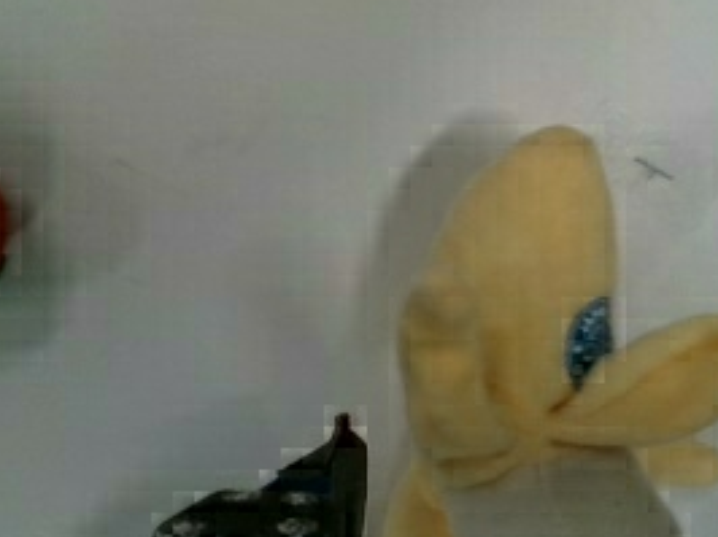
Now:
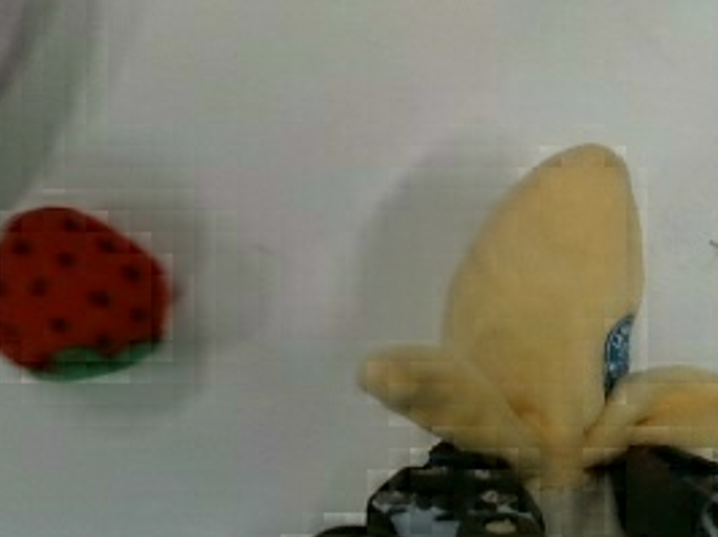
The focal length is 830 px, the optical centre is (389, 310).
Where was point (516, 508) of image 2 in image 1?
on the gripper
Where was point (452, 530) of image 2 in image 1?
on the gripper
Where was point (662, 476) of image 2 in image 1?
on the gripper
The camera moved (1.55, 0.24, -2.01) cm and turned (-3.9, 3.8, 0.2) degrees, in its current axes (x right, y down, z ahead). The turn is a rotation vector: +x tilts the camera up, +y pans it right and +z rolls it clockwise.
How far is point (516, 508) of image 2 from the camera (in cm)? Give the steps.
Same point in image 1: it moves with the camera, so can't triangulate
Estimated depth ≈ 12.2 cm
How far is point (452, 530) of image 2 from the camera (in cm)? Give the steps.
Same point in image 1: it moves with the camera, so can't triangulate
Estimated depth ≈ 11.3 cm
